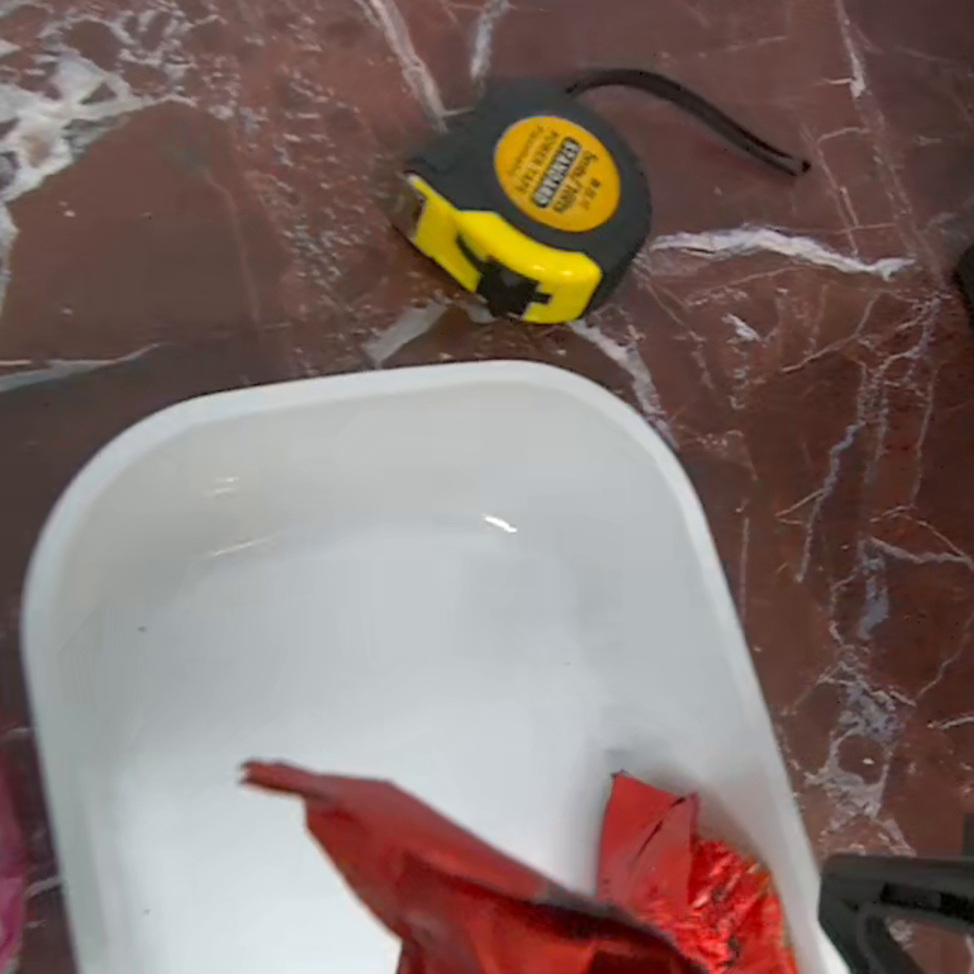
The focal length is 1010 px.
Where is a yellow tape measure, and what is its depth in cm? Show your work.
Location: (523, 205)
Edge pixels: (530, 82), (638, 250)
Span in the image = √((638 − 530)² + (250 − 82)²) = 200 px
Actual span ≈ 6.4 cm
Depth = focal length × actual span / span in the image = 1010 × 6.4 / 200 = 32.3 cm
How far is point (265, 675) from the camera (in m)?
0.276
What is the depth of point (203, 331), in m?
0.297
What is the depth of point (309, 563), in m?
0.288
